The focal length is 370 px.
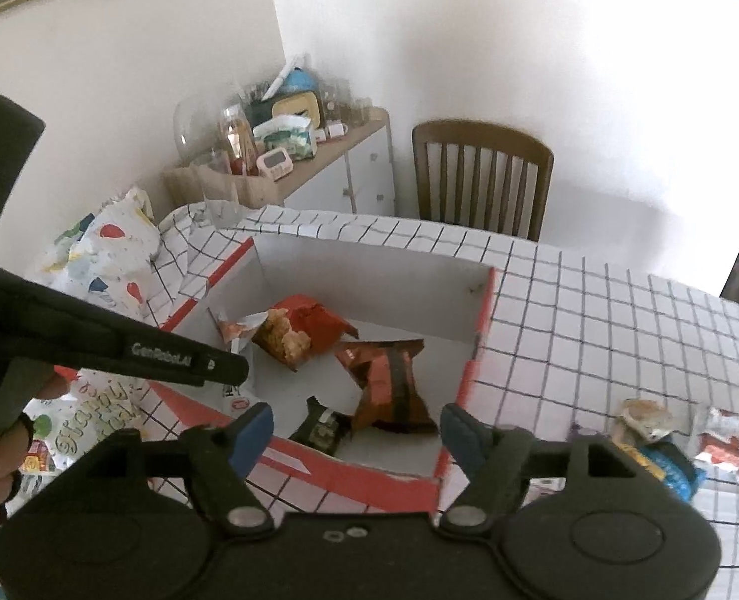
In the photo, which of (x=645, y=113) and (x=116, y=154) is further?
(x=645, y=113)

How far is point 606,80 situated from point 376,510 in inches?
42.71

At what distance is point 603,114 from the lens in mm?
776

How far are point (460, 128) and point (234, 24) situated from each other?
28.59 inches

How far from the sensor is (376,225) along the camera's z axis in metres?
0.586

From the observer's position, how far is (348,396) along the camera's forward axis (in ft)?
1.137

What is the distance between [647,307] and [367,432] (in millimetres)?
393

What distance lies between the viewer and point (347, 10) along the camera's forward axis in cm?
86.0

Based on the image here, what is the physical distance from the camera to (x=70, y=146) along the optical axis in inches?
20.29

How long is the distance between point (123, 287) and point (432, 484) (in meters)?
0.479

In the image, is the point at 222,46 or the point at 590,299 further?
the point at 222,46

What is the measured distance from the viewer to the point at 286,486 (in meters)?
0.282

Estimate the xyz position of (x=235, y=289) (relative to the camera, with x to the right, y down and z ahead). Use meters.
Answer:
(-0.146, -0.013, 0.389)

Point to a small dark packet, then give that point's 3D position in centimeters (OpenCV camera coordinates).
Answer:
(322, 428), at (-3.9, 10.6, 29.3)

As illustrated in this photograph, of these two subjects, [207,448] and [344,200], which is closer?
[207,448]

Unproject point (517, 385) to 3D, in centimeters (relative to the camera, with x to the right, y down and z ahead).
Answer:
(14.5, 8.2, 33.6)

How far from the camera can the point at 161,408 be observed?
1.154ft

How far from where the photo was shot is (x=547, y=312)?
0.404 metres
